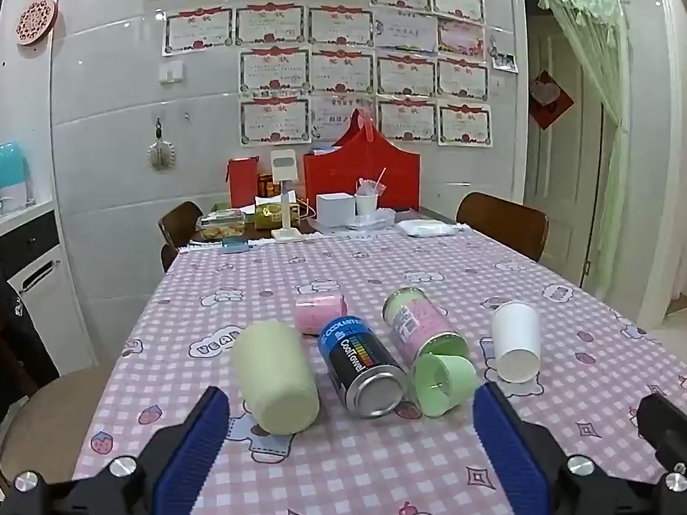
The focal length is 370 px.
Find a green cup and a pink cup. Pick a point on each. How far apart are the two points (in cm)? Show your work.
Green cup: pixel (445, 382), depth ≈ 34.2 cm
Pink cup: pixel (314, 310), depth ≈ 48.7 cm
Offset in the image plane ≈ 15.1 cm
Depth offset = 48.7 − 34.2 = 14.5 cm
Straight-line distance = √(offset in the image plane² + depth offset²) = √(15.1² + 14.5²) = 20.9 cm
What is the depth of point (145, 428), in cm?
32.6
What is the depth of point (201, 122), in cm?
122.7
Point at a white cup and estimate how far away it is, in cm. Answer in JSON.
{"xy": [516, 327], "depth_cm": 41.0}
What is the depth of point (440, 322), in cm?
40.7
